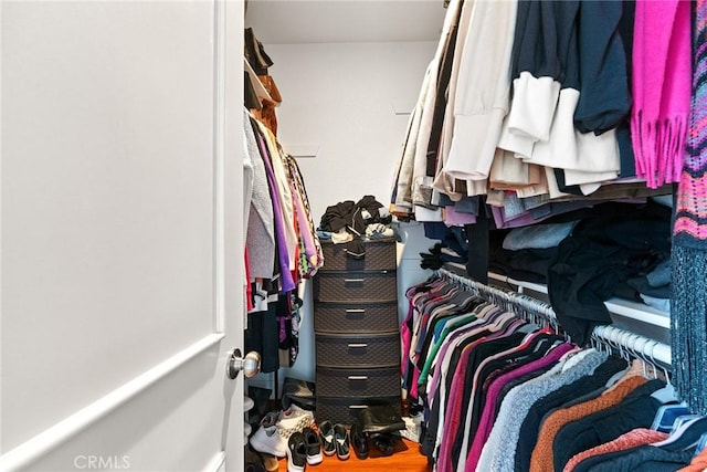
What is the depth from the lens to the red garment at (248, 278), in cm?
108.3
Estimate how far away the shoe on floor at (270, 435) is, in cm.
187.0
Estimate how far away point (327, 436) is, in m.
1.972
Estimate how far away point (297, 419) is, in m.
2.074
